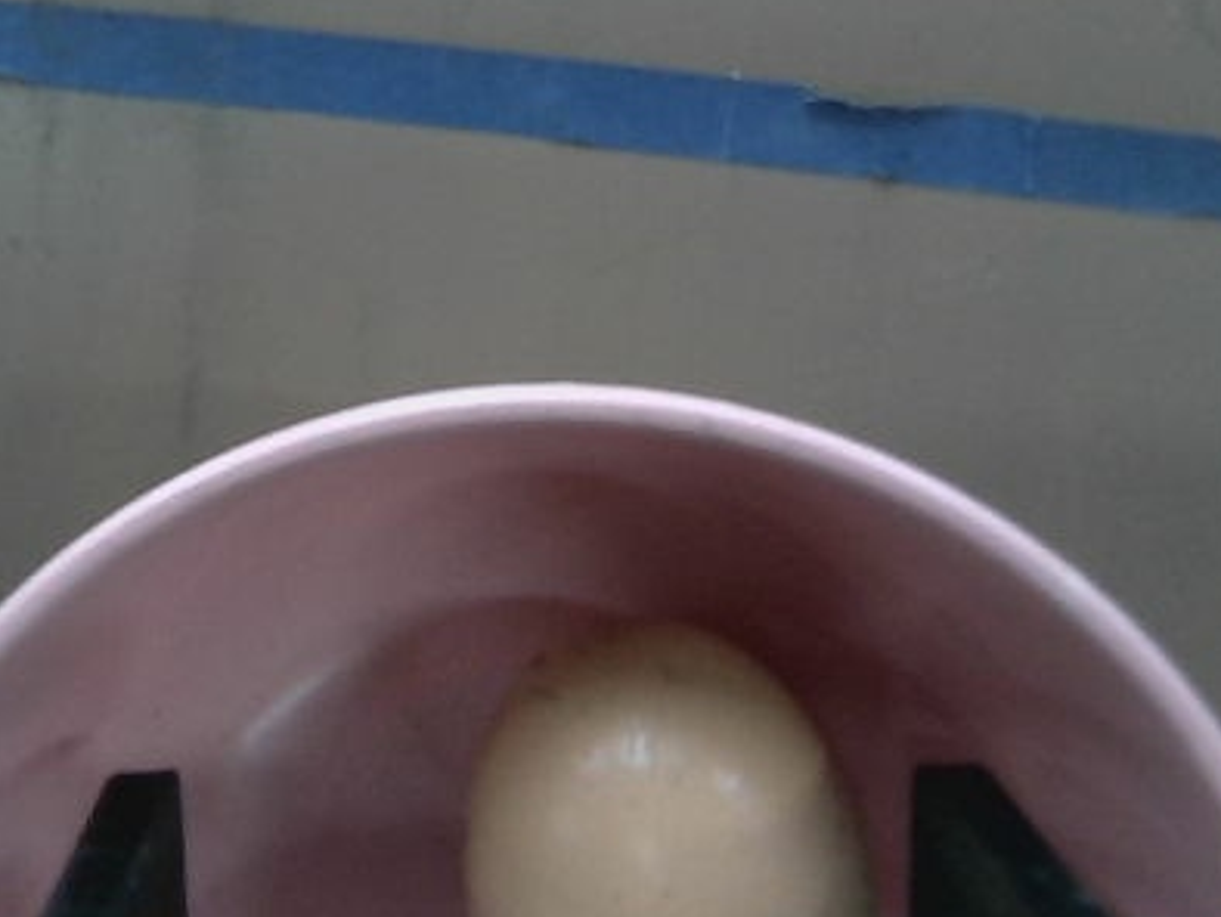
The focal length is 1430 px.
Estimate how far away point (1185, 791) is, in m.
0.122
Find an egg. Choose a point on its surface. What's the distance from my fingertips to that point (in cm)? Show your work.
Where the fingertips would meet: pixel (540, 823), depth ≈ 16.0 cm
Egg: pixel (664, 868), depth ≈ 13.8 cm
Ahead = object depth − fingertip depth = 13.8 − 16.0 = -2.2 cm
Right of the fingertips ≈ 1.0 cm
Down from the fingertips ≈ -0.4 cm
Total distance = √(ahead² + right² + down²) = √((-2.2)² + 1.0² + (-0.4)²) = 2.4 cm
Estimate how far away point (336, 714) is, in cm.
16.9
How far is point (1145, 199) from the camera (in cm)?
17.0
